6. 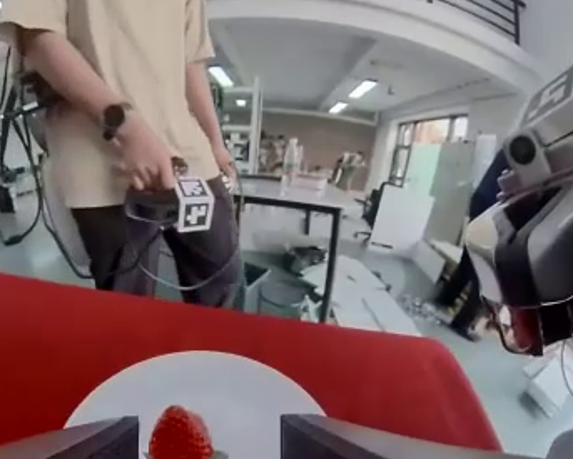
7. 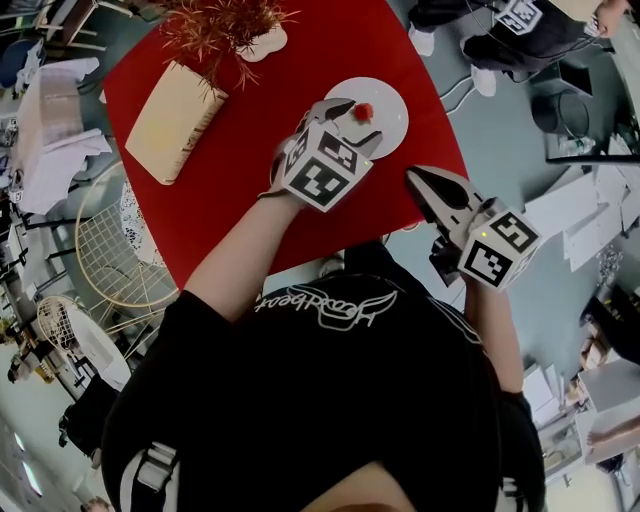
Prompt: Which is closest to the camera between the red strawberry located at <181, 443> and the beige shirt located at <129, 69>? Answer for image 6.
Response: The red strawberry.

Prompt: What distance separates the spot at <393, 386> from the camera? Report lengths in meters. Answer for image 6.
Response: Approximately 0.176 meters.

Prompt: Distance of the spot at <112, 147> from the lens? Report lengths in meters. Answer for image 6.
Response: Approximately 0.424 meters.

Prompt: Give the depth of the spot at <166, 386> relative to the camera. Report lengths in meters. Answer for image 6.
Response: Approximately 0.119 meters.

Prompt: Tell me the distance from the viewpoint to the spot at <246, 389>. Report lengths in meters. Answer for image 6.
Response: Approximately 0.133 meters.

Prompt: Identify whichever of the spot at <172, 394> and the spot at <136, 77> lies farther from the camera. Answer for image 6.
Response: The spot at <136, 77>.

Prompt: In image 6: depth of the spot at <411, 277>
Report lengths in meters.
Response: Approximately 2.648 meters.

